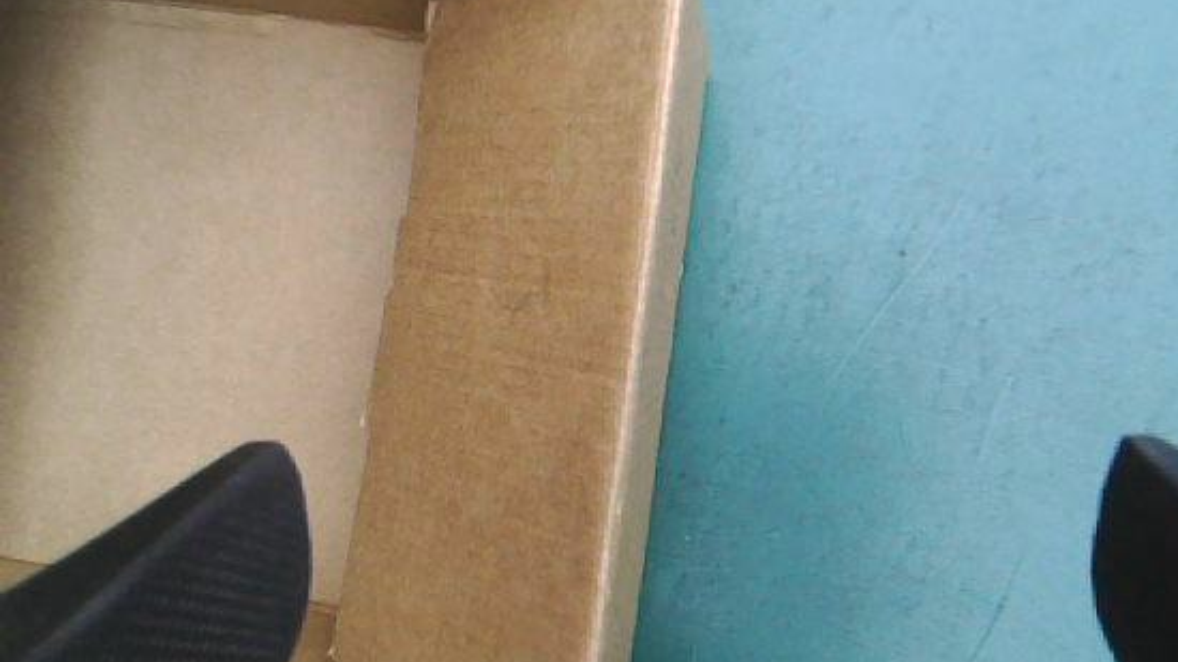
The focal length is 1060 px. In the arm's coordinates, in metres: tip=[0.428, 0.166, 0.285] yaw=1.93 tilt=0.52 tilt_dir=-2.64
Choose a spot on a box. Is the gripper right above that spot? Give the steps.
Box: at (350, 144)
Going straight down, the gripper lands at: (736, 441)
Offset right in the picture ≈ -0.122 m
Offset up in the picture ≈ 0.090 m
Picture right, in the arm's axes = (cos(yaw), sin(yaw)) = (cos(1.93), sin(1.93)) = (-0.352, 0.936)
Picture up, in the arm's axes = (-sin(yaw), cos(yaw)) = (-0.936, -0.352)
Move = offset right × picture right + offset up × picture up = -0.122 × (-0.352, 0.936) + 0.090 × (-0.936, -0.352) = (-0.041, -0.146) m
Target = tip + move = (0.428, 0.166) + (-0.041, -0.146) = (0.387, 0.020) m
Length of the move = √((-0.041)² + (-0.146)²) = 0.152 m
Lined up (within 0.02 m)? 0.152 ≥ 0.02, so no
